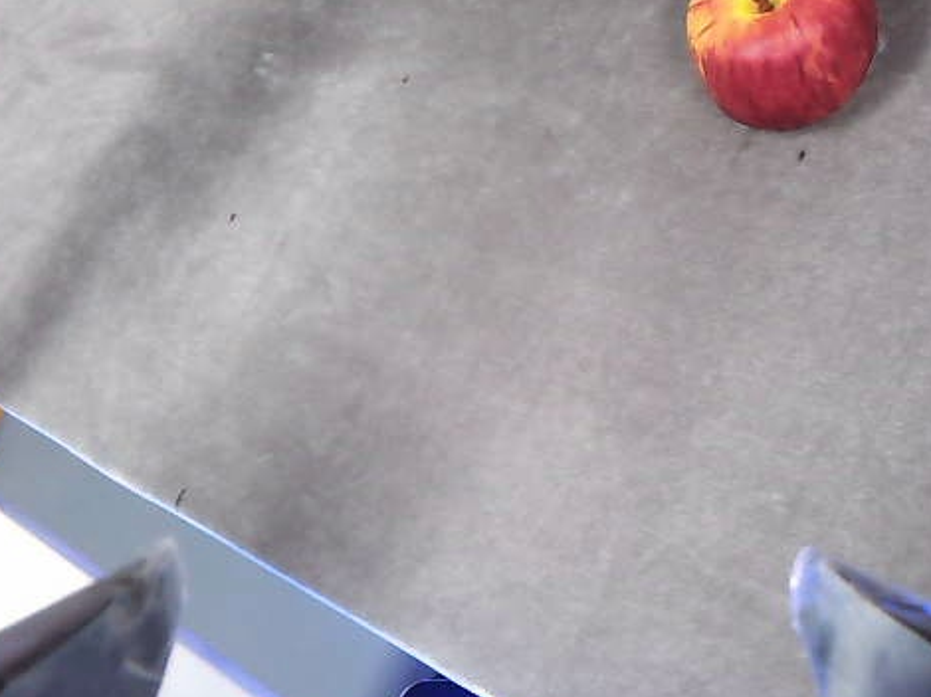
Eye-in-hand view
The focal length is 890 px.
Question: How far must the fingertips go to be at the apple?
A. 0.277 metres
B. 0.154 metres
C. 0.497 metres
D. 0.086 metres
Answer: A

